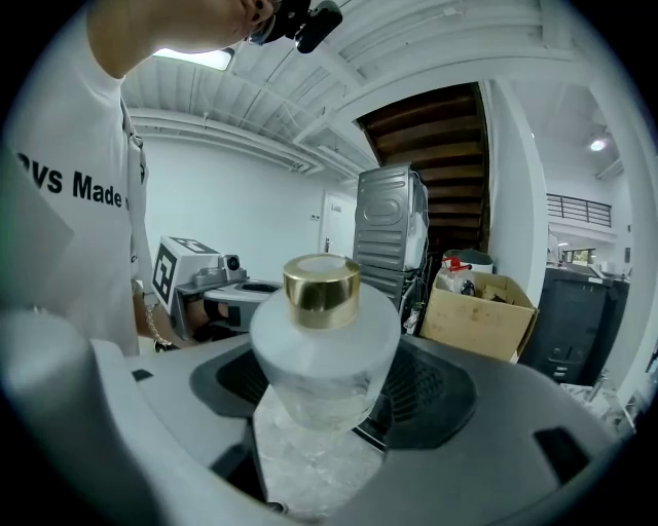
Of the pair the bottle located at 324,344 and the point at 444,197, the one farther out is the point at 444,197.
The picture puts the point at 400,208 at a depth of 4ft.
Measured from the camera, the point at 230,214 is 6ft away.
The real-world distance between the point at 368,264 and the bottle located at 324,344 is approximately 4ft.
The distance from the camera to the point at 368,264 comes out to 4ft.
The distance from the camera to the point at 293,204 comes out to 8ft.
From the viewpoint of this photo, the point at 271,197 is 7ft away.
The point at 382,120 lies at roughly 4ft from the camera.
